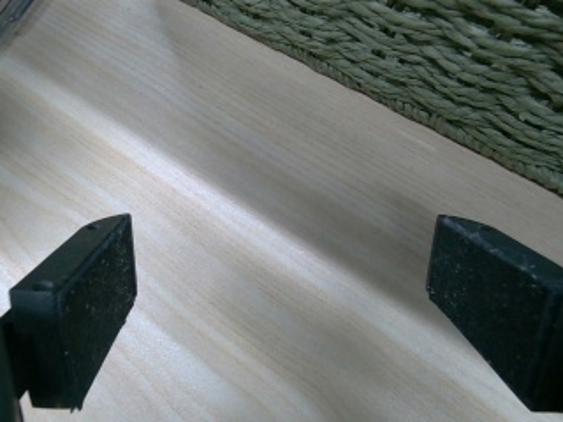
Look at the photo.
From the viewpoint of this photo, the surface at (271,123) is 149 millimeters away.
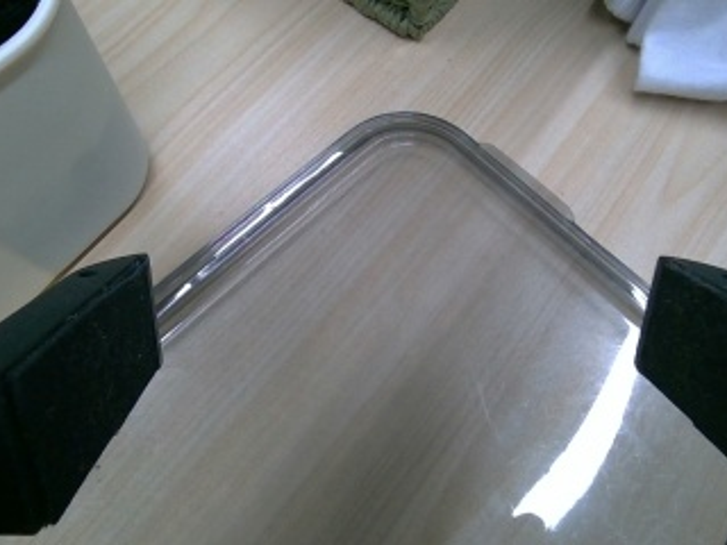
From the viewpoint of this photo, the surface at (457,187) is 177 millimeters away.
